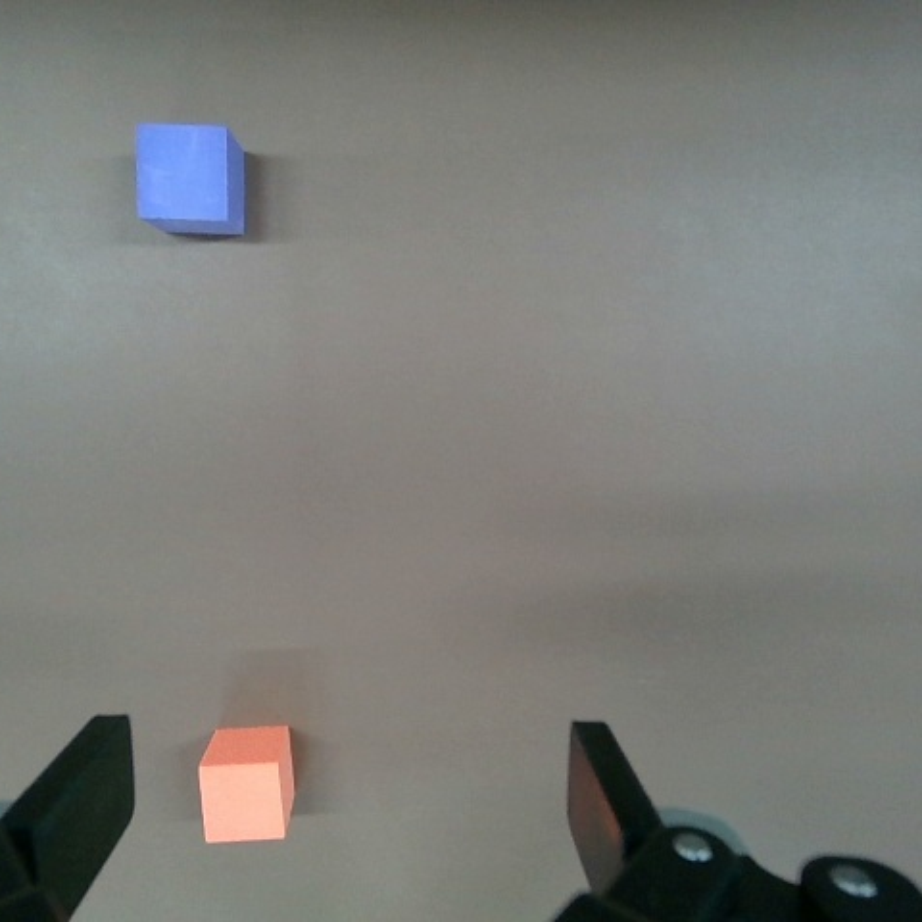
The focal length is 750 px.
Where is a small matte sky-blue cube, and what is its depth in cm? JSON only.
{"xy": [191, 164], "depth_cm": 48.4}
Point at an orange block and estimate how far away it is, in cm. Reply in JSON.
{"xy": [244, 769], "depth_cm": 55.3}
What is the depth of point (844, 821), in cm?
64.1
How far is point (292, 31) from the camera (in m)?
0.529
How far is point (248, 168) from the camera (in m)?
0.542
